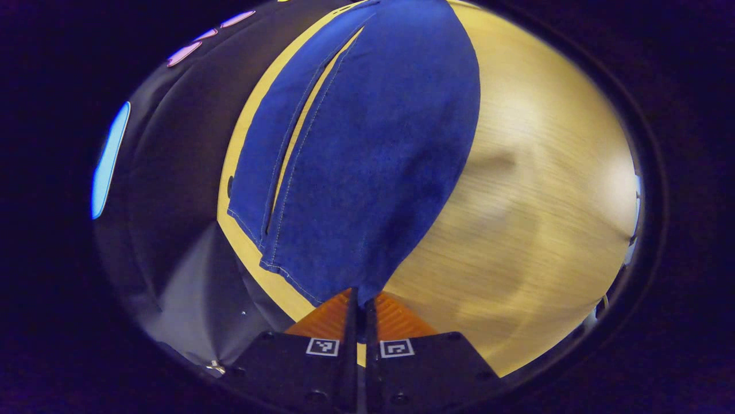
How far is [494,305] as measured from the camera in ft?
0.299

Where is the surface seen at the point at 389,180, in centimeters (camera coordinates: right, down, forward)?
(1.6, -2.4, 12.9)

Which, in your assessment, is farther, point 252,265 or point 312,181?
point 252,265

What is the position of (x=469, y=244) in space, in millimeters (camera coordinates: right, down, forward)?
(68, 26, 106)

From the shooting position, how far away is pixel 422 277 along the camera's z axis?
0.122 m

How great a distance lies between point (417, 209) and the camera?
123 millimetres

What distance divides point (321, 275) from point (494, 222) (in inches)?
6.17

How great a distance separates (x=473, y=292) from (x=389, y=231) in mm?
82

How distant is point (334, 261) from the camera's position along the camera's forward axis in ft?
0.515

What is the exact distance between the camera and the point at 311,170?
0.566 feet

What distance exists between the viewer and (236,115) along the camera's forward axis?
426 millimetres

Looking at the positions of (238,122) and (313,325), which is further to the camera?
(238,122)

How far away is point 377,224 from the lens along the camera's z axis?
13.5cm

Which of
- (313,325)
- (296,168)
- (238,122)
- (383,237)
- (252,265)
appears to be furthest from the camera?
(238,122)

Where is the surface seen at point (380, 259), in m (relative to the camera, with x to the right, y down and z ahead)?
(0.011, 0.042, 0.136)

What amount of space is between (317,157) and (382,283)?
141 millimetres

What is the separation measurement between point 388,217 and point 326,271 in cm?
8.6

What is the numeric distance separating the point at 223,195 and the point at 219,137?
21.7cm

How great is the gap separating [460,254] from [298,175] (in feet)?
0.560

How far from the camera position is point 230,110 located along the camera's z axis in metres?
0.388

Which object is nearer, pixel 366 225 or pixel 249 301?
pixel 366 225

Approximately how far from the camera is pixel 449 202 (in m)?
0.113

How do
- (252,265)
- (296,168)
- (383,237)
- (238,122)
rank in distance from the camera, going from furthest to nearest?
(238,122) → (252,265) → (296,168) → (383,237)
